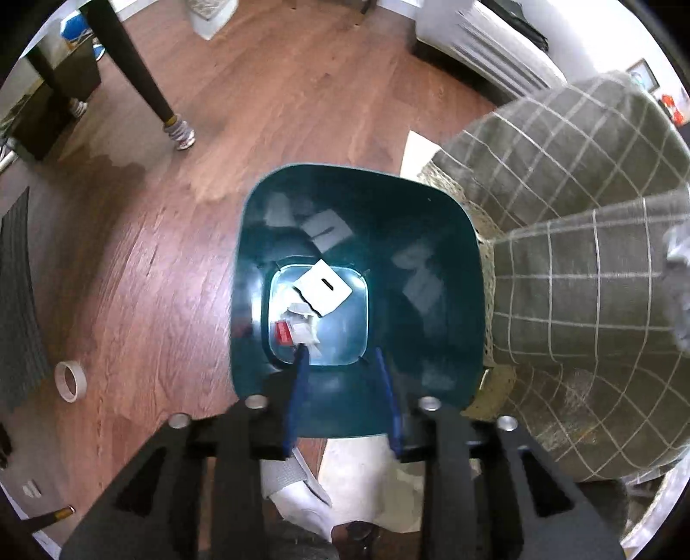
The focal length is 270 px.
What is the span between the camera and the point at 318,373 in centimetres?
42.9

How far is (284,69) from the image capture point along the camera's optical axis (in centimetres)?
55.9

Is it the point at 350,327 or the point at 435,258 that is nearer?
the point at 435,258

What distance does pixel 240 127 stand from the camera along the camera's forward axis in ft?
1.635

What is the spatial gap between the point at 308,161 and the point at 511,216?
1.429 feet

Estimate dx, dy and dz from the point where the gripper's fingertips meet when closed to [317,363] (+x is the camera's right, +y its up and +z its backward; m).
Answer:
(-0.045, -0.103, -0.322)

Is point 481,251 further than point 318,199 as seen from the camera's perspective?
No

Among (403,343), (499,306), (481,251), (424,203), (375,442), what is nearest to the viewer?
(499,306)

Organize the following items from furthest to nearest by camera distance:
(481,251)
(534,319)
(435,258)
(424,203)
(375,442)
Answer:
(375,442)
(435,258)
(424,203)
(481,251)
(534,319)

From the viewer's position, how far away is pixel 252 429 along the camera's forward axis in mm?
69

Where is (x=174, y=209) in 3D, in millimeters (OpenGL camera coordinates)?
(-336, 151, -436)

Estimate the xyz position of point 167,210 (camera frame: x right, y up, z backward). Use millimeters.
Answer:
(-352, 150, -431)

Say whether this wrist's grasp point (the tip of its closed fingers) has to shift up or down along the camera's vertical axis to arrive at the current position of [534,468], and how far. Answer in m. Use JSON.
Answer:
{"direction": "down", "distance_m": 0.018}

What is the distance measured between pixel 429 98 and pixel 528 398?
0.877m

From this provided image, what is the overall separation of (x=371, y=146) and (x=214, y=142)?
1.205 ft

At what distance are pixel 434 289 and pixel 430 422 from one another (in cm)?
25.9

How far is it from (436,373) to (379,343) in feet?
0.610

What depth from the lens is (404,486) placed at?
0.458m

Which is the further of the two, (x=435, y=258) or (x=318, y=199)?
(x=435, y=258)

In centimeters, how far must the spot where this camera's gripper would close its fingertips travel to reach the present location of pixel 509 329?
15.3

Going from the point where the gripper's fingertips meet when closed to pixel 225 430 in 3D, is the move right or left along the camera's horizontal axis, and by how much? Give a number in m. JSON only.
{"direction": "left", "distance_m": 0.034}

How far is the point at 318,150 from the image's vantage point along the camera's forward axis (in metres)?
0.538

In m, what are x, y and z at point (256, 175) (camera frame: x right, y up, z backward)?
(-0.178, 0.226, -0.492)

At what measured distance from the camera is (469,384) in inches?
8.69

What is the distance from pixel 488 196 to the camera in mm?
249

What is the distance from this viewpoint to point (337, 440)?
0.447 metres

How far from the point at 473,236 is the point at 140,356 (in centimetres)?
56.0
